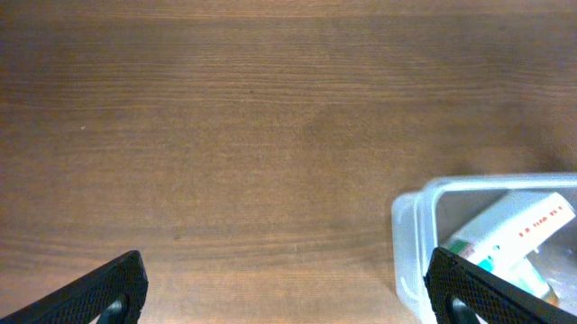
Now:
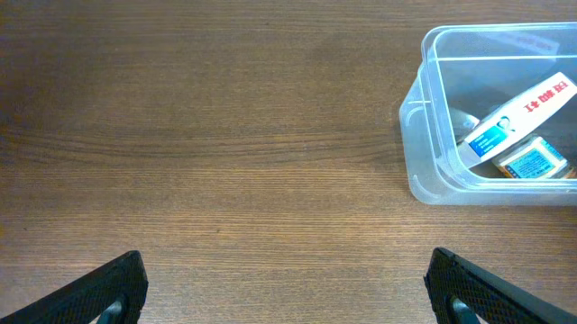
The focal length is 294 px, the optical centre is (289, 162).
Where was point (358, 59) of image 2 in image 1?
[352, 140]
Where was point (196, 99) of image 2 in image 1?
[179, 192]
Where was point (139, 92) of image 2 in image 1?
[115, 183]
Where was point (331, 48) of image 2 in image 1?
[323, 125]
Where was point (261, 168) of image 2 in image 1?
[251, 272]
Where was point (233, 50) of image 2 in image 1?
[215, 129]
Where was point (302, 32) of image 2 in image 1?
[291, 104]
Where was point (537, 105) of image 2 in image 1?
[529, 230]
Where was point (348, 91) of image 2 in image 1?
[340, 181]
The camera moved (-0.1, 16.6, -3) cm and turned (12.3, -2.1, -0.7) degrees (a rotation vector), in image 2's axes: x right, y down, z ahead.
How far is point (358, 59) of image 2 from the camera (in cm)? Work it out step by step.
Match in image 1: (352, 140)
Lens distortion: small
Without the rotation = (352, 140) rotated by (-12.3, 2.1, 0.7) degrees = (364, 204)
Disparity in y = 204 − 59 = 145 px
Pixels from centre = 204 − 162 = 42 px
Depth = (focal length × move down − pixels from centre × move ahead) / disparity = (294 × 16.6 − 42 × (-3)) / 145 = (4880.4 − (-126)) / 145 = 5006.4 / 145 = 34.5 cm
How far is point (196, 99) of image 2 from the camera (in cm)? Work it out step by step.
Match in image 1: (179, 192)
Lens distortion: small
Without the rotation = (179, 192) rotated by (-12.3, 2.1, 0.7) degrees = (186, 256)
Disparity in y = 256 − 99 = 157 px
Pixels from centre = 256 − 162 = 94 px
Depth = (focal length × move down − pixels from centre × move ahead) / disparity = (294 × 16.6 − 94 × (-3)) / 157 = (4880.4 − (-282)) / 157 = 5162.4 / 157 = 32.9 cm
